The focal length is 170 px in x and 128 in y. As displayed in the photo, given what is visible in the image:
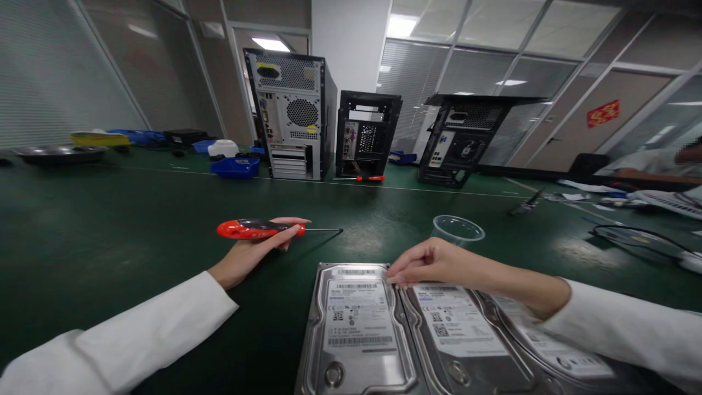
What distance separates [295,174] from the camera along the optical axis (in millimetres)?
603

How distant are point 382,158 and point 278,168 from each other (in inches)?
14.81

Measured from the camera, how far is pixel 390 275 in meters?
0.20

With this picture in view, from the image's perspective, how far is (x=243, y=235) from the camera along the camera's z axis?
0.630ft

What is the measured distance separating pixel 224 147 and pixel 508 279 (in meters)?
1.06

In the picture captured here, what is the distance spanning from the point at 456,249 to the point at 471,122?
0.58 meters

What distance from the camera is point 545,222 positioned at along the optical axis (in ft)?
1.91

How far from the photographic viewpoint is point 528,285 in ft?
0.50

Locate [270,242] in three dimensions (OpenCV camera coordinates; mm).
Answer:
(-105, 76, 214)

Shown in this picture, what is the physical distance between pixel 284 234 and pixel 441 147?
2.035ft

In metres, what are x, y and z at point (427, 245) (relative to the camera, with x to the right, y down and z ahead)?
(0.088, 0.079, 0.208)

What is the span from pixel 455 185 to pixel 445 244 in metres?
0.57

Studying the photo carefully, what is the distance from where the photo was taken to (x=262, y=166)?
67.2 centimetres

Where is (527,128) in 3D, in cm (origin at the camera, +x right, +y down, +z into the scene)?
(345.5, -182.5, 342.3)

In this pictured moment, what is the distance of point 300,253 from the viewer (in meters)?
0.28

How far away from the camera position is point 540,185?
84.0cm

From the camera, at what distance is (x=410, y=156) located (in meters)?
1.00
